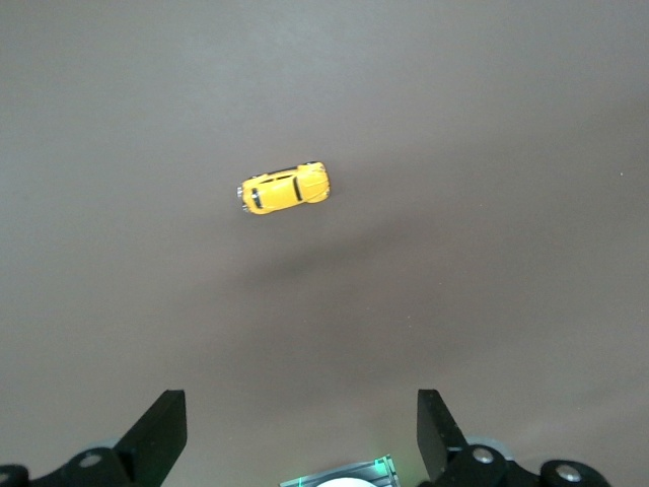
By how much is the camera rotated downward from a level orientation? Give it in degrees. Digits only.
71
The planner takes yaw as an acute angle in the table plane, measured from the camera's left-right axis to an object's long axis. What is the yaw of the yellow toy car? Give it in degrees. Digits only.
14
